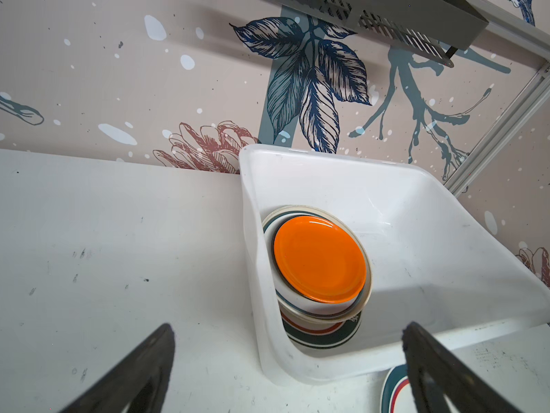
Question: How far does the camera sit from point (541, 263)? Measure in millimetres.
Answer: 523

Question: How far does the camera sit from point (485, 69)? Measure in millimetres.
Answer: 510

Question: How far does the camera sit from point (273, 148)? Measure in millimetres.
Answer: 394

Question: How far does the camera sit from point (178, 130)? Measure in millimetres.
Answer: 496

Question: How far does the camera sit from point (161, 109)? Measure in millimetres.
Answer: 466

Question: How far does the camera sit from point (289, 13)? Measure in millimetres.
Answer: 400

